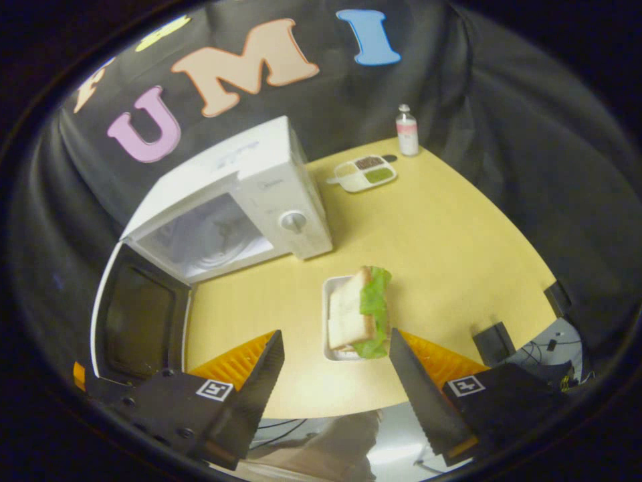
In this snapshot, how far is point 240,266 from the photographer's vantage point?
1.582ft

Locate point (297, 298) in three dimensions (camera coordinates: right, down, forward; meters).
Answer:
(-0.047, 0.126, 0.397)

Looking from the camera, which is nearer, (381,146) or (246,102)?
(246,102)

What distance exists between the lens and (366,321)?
228 millimetres

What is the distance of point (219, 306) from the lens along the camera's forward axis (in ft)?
1.457

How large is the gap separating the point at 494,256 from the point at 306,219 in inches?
14.29

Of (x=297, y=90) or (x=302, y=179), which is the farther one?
(x=297, y=90)

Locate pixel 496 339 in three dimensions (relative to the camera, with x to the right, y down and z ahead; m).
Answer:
(0.254, 0.162, 0.199)

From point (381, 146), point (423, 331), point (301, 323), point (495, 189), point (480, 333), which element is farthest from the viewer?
point (495, 189)

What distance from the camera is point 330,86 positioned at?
1.566 ft

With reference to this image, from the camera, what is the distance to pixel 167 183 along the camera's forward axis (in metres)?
0.418

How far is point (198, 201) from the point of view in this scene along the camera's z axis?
1.040 ft

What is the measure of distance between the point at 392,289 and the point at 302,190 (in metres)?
0.237

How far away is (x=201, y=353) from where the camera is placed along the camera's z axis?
0.373 meters

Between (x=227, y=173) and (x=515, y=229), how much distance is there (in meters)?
0.568

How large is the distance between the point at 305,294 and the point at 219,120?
0.609m

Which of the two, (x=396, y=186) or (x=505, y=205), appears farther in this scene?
(x=505, y=205)

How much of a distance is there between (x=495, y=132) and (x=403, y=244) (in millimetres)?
746

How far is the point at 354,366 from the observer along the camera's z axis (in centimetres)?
28.1

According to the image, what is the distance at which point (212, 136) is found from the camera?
0.536 m

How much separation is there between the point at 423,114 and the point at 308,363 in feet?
2.934

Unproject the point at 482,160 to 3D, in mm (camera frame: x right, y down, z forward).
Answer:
(725, -429, 701)

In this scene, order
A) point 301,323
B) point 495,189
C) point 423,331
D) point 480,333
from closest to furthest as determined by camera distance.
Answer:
point 480,333 < point 423,331 < point 301,323 < point 495,189
